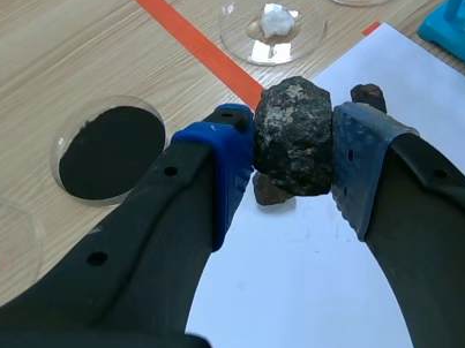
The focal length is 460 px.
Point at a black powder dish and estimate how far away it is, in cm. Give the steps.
Pixel: (112, 145)
Edge pixels: (69, 194), (145, 102)
Size in pixels = √((145 - 69)² + (194 - 102)²) = 119 px
True size ≈ 9.0 cm
Depth = focal length × true size / size in pixels = 460 × 9.0 / 119 = 34.8 cm
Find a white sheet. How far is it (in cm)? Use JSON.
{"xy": [297, 311], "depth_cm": 27.1}
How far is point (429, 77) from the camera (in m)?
0.349
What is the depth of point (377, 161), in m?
0.114
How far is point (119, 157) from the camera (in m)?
0.336
